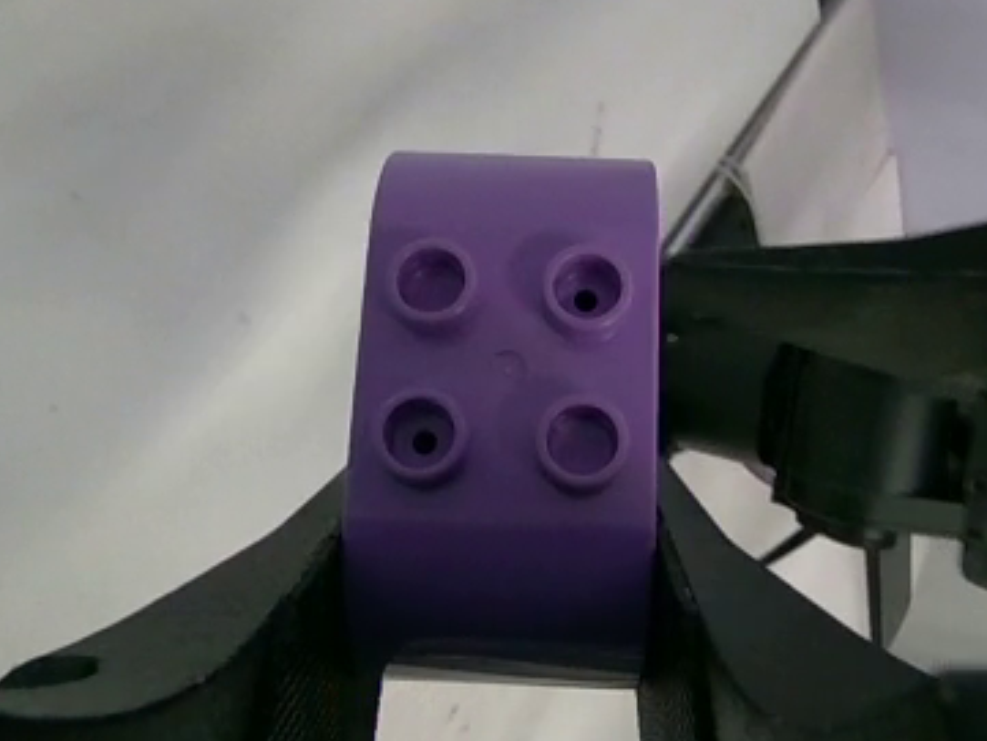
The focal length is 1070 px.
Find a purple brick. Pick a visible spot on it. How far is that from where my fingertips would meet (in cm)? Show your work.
Where the fingertips would meet: pixel (511, 465), depth ≈ 14.9 cm
Purple brick: pixel (504, 400), depth ≈ 11.1 cm
Ahead = object depth − fingertip depth = 11.1 − 14.9 = -3.8 cm
Right of the fingertips ≈ 0.1 cm
Down from the fingertips ≈ -1.1 cm
Straight-line distance = √(ahead² + right² + down²) = √((-3.8)² + 0.1² + (-1.1)²) = 4.0 cm
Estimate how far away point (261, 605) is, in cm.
9.0
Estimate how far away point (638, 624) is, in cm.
11.0
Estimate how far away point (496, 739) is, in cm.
45.0
